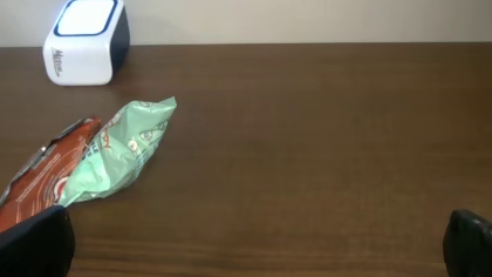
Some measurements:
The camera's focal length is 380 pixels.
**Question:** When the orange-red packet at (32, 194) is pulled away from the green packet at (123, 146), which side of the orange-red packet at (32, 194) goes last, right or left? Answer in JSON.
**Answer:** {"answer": "right"}

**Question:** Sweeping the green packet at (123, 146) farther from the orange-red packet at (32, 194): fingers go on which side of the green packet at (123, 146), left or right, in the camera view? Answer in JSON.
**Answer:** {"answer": "left"}

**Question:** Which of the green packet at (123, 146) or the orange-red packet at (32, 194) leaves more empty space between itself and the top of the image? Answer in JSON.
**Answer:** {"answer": "the orange-red packet"}

